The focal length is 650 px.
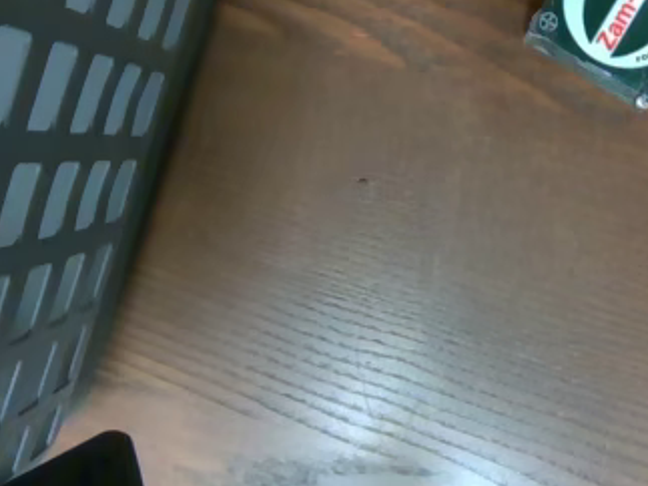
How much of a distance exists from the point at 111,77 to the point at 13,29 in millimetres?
56

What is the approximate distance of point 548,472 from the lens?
0.977ft

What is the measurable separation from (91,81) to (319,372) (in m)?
0.166

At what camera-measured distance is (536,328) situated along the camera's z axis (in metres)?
0.293

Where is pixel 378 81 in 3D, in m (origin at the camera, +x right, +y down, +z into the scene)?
(0.026, -0.074, 0.300)

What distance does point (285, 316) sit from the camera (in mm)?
322

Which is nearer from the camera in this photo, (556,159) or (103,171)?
(103,171)

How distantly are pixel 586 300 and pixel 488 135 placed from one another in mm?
89

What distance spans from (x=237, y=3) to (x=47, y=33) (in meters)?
0.137

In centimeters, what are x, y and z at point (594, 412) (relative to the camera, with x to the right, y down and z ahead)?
(12.7, 8.0, 29.0)

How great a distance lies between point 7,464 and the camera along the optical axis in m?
0.274

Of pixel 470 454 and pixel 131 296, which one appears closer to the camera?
pixel 470 454

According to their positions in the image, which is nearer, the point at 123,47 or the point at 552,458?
the point at 123,47

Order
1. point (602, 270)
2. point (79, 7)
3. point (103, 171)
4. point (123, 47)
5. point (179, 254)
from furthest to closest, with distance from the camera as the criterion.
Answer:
1. point (179, 254)
2. point (602, 270)
3. point (103, 171)
4. point (123, 47)
5. point (79, 7)

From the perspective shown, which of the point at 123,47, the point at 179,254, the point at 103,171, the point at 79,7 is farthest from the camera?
the point at 179,254

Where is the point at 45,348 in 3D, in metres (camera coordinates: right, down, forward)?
(-0.101, 0.039, 0.265)

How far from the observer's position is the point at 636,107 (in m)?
0.272

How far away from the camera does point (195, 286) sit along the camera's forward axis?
33.2 centimetres

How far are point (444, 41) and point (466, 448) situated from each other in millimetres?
192

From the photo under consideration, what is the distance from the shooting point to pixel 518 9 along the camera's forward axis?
0.281 m

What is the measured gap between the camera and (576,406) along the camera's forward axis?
292mm

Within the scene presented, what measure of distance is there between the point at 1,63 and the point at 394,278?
181mm

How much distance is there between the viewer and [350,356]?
0.316 metres
